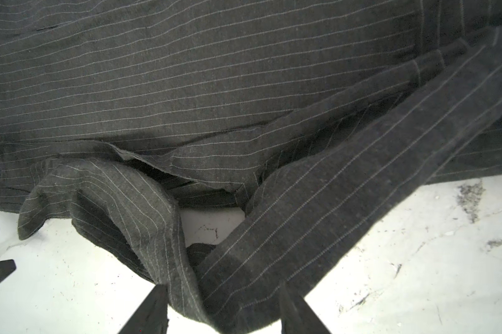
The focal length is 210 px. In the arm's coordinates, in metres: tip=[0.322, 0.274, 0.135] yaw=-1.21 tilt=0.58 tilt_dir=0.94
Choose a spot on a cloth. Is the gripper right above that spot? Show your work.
Cloth: at (291, 106)
Spot straight below the gripper: (259, 231)
Gap right in the image: about 0.030 m
Gap up in the image: about 0.111 m
Image right, in the arm's axes = (cos(yaw), sin(yaw)) = (cos(-1.21), sin(-1.21)) = (0.353, -0.936)
Image up, in the arm's axes = (-sin(yaw), cos(yaw)) = (0.936, 0.353)
Move = gap right * image right + gap up * image up = 0.030 * (0.353, -0.936) + 0.111 * (0.936, 0.353) = (0.114, 0.011) m
New position = tip + move = (0.322, 0.274) + (0.114, 0.011) = (0.436, 0.285) m
Length of the move = sqrt(0.114^2 + 0.011^2) = 0.115 m
Lined up (within 0.02 m)? 0.115 >= 0.02, so no
